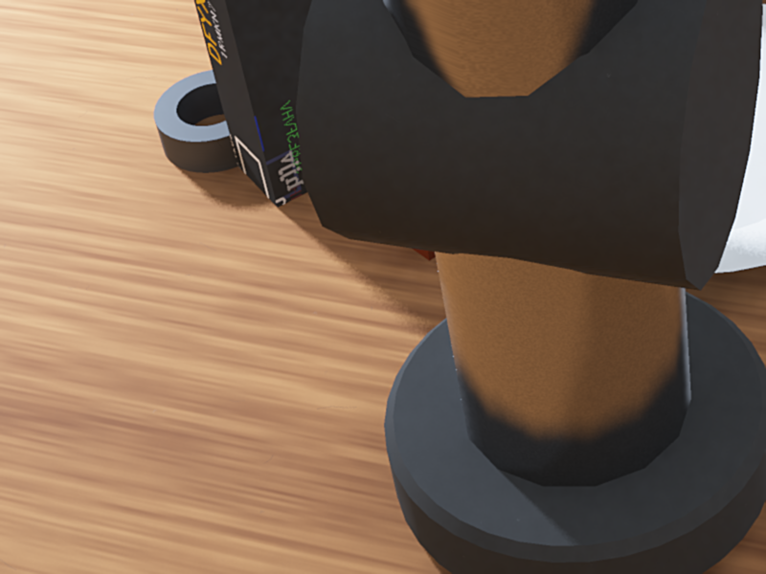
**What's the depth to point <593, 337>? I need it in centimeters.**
~61.2 centimetres.

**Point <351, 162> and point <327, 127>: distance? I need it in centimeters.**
~1.3 centimetres.

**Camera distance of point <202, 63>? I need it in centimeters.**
~93.6 centimetres.

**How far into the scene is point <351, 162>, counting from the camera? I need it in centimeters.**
~56.8 centimetres.

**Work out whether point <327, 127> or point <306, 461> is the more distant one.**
Point <306, 461>.

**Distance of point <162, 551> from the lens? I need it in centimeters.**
~71.5 centimetres.

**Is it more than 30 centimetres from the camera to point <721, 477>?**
Yep.

